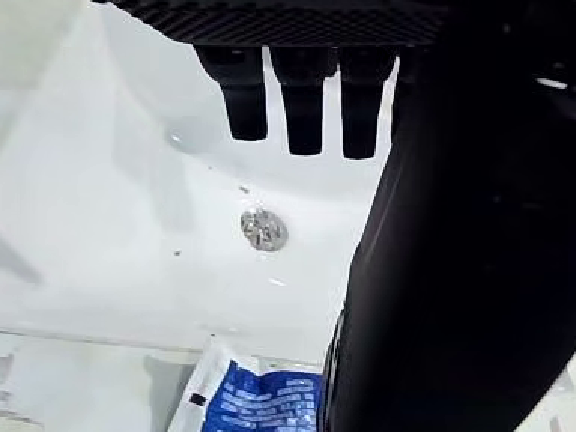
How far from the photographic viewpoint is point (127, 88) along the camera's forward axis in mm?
466

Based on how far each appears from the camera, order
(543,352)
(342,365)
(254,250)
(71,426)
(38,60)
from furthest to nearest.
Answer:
(254,250) > (38,60) > (71,426) > (342,365) > (543,352)

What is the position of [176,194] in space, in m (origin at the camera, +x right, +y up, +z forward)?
(-0.104, 0.022, 0.471)

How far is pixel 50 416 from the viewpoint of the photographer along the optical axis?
0.23m

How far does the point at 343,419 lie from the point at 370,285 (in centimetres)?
2.7

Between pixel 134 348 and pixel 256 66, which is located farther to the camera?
pixel 134 348

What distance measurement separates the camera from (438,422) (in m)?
0.07

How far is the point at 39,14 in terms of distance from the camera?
371mm

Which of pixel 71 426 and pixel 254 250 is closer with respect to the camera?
pixel 71 426

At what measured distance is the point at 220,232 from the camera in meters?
0.48

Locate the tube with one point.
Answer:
(244, 410)

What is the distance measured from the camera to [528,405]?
0.202 ft

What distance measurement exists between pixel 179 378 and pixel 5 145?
0.17 meters

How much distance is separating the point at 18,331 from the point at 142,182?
0.21 meters

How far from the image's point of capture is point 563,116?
0.133ft

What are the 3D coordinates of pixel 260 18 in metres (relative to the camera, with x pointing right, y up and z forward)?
(-0.004, 0.030, 0.070)

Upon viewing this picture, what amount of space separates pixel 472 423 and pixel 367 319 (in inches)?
0.90

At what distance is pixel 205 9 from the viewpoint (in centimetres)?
6.9
